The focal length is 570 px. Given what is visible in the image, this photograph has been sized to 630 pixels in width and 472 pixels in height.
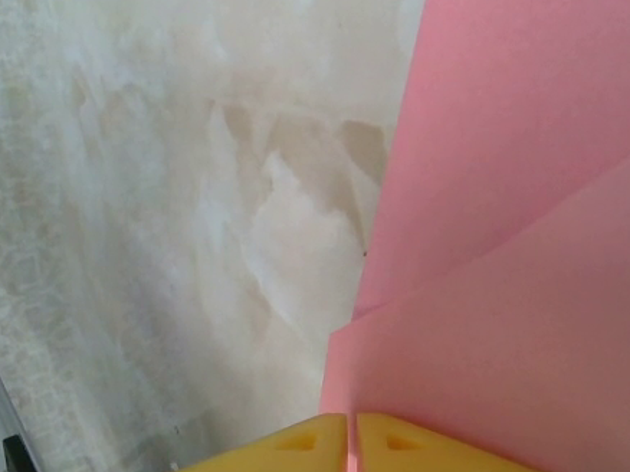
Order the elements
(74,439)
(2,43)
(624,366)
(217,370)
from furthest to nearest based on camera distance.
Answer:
(74,439), (2,43), (217,370), (624,366)

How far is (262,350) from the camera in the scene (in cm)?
12.0

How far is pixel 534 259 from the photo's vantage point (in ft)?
0.209

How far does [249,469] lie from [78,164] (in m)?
0.152

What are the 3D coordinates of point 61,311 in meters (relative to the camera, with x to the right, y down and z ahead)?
(-0.109, 0.032, 0.250)

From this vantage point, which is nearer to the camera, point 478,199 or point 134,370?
point 478,199

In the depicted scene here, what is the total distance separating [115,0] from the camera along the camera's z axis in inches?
5.76

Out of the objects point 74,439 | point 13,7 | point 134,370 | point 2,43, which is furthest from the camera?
point 74,439

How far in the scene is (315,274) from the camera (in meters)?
0.100

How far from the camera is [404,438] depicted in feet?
0.262

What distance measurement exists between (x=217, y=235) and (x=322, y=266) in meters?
0.036

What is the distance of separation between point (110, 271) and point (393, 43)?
0.141 m

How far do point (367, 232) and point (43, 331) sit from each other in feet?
0.813

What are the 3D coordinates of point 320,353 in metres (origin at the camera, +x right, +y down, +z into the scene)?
(0.001, 0.021, 0.103)

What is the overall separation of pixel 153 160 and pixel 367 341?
8.2cm

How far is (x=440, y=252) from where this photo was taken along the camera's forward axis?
75 mm

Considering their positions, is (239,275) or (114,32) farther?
(114,32)

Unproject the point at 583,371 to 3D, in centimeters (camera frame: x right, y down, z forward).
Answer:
(3.0, 1.5, 6.1)

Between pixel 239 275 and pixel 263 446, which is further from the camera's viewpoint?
pixel 239 275

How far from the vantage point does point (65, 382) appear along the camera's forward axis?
0.270 meters

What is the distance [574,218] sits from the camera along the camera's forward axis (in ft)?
0.194

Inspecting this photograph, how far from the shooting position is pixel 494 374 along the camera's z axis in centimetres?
7.1

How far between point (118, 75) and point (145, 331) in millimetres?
74
